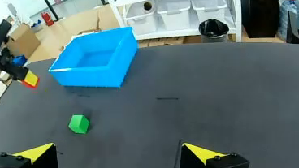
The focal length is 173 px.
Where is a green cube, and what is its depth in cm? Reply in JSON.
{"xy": [79, 123], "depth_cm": 34.8}
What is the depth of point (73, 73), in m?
0.43
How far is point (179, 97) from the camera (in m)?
0.33
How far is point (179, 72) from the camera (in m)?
0.38
